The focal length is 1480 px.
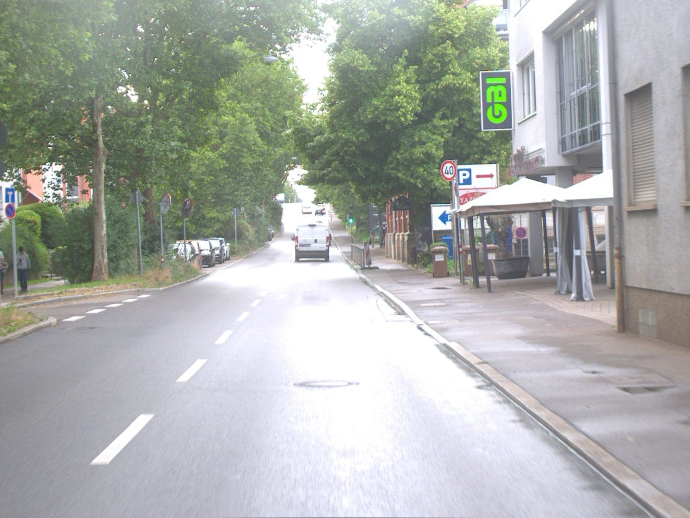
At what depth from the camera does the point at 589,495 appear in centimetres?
862

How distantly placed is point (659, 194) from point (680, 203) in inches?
58.5

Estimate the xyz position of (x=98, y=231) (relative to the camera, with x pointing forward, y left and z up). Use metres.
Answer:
(46.29, 7.71, 0.86)

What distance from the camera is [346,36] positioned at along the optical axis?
6409 cm

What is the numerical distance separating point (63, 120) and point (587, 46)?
661 inches

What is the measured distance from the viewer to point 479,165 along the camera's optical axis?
52.0 meters

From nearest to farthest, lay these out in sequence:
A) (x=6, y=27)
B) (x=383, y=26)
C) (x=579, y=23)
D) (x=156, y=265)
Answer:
(x=6, y=27) < (x=579, y=23) < (x=156, y=265) < (x=383, y=26)

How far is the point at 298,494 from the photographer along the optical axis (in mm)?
8751

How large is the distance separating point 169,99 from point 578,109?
2279 cm

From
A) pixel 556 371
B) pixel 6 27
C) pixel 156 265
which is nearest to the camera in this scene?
pixel 556 371

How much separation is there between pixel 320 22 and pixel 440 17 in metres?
5.70

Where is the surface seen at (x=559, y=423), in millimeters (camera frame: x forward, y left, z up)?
(11568, -1675, -1276)

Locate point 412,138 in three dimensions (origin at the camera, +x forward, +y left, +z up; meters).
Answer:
(61.53, -2.80, 4.97)

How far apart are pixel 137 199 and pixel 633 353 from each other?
1387 inches

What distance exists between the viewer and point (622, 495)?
28.4ft

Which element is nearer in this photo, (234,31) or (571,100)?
(571,100)

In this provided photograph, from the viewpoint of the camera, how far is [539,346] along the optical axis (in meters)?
18.7

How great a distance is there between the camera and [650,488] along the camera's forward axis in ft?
28.1

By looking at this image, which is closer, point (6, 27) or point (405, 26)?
point (6, 27)

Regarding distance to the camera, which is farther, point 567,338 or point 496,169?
point 496,169

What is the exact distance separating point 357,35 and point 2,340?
141 ft

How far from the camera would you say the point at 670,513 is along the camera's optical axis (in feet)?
25.7

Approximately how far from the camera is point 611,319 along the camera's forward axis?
23.9m
